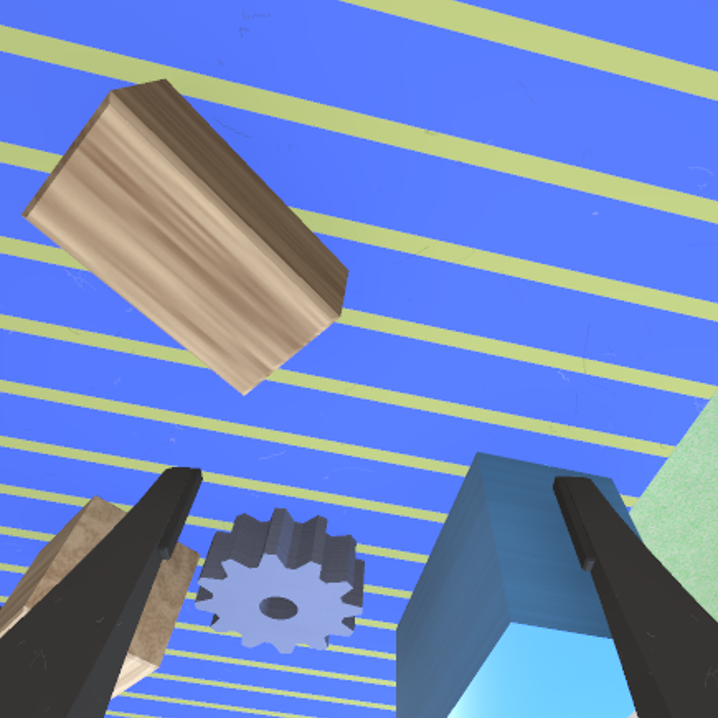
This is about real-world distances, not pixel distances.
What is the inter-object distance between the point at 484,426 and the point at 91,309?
0.11 metres

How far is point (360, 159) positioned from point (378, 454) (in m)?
0.08

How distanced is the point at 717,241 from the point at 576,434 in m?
0.06

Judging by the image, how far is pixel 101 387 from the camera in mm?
150

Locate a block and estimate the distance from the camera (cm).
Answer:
(190, 235), 9.7 cm

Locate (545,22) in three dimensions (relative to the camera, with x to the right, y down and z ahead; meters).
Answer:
(0.035, -0.062, 0.100)

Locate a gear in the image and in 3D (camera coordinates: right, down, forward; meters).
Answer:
(283, 576), at (-0.024, 0.068, 0.161)

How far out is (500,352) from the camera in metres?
0.14

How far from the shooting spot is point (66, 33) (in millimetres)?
106

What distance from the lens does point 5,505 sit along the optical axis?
178 mm

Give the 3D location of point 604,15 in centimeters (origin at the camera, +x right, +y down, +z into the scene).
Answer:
(4.6, -6.3, 9.9)

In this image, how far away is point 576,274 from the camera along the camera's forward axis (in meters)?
0.12

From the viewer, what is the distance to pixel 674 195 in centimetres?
11.4

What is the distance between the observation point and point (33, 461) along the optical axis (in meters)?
0.17

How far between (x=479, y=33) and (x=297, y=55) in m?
0.04

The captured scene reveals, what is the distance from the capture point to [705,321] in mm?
129
